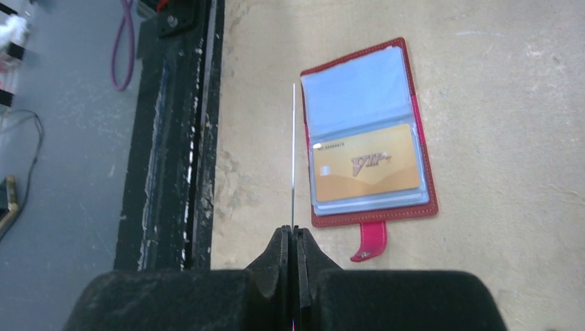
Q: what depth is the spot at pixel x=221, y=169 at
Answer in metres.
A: 0.335 metres
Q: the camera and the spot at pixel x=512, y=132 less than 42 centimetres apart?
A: yes
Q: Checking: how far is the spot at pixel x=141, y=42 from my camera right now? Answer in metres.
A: 0.451 metres
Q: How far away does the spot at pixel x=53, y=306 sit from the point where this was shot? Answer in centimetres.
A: 40.2 centimetres
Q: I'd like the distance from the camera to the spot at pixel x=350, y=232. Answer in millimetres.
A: 255 millimetres
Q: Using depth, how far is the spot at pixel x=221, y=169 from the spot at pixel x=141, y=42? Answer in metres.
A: 0.272 metres
